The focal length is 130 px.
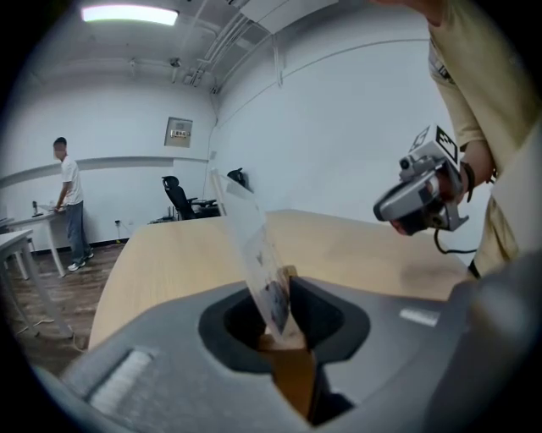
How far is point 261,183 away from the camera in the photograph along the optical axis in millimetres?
1311

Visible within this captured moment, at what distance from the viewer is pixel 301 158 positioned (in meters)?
0.955

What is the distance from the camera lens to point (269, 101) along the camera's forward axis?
3.640 feet

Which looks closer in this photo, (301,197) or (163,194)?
(301,197)

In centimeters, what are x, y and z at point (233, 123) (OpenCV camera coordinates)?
(-63.7, -138.4, 163.7)

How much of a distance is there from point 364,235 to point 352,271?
0.967ft

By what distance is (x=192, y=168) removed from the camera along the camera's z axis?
2.033m

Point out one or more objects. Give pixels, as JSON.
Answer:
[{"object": "card", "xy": [254, 245]}]

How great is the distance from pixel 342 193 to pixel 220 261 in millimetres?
791

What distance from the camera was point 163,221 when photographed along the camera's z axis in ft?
5.583

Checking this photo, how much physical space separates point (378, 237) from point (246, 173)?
4.714 feet

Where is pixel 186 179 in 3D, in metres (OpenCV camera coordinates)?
(-1.606, -0.632, 2.004)

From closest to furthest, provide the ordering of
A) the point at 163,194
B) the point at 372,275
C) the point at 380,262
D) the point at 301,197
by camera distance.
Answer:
1. the point at 372,275
2. the point at 380,262
3. the point at 301,197
4. the point at 163,194

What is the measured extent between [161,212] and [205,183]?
0.987m

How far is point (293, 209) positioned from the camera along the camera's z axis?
1.053 meters

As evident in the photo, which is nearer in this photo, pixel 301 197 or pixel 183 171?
pixel 301 197

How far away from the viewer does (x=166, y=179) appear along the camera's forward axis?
51.67 inches

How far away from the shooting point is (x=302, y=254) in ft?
1.032
